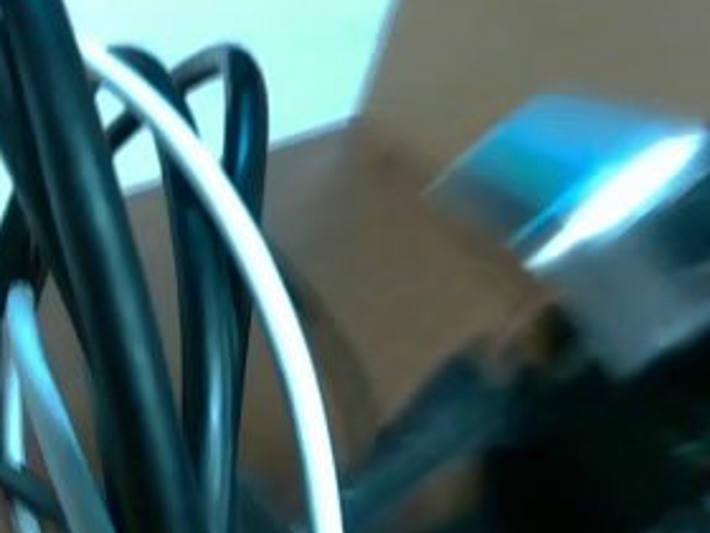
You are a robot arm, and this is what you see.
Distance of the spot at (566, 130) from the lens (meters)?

0.172 meters.

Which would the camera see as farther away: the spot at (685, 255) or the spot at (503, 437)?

The spot at (503, 437).

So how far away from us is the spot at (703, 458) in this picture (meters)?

0.180 meters.

